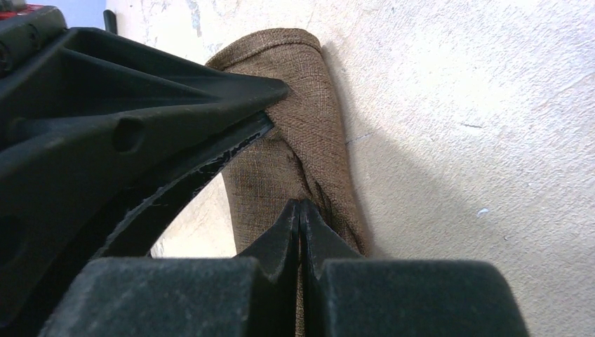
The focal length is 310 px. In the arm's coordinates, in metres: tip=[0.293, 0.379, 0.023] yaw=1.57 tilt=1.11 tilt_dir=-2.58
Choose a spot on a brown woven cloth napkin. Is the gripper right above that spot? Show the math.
Brown woven cloth napkin: pixel (292, 166)
Going straight down, the gripper lands at: (317, 202)
Error right in the image ≈ 0.001 m
Error up in the image ≈ 0.019 m
Image right, in the arm's axes = (cos(yaw), sin(yaw)) = (cos(1.57), sin(1.57)) = (0.001, 1.000)
Image up, in the arm's axes = (-sin(yaw), cos(yaw)) = (-1.000, 0.001)
Move = error right · image right + error up · image up = 0.001 · (0.001, 1.000) + 0.019 · (-1.000, 0.001) = (-0.019, 0.001) m
New position = tip + move = (0.293, 0.379) + (-0.019, 0.001) = (0.274, 0.380) m
Length of the move = √((-0.019)² + 0.001²) = 0.019 m
Lined up (within 0.02 m)? 0.019 < 0.02, so yes
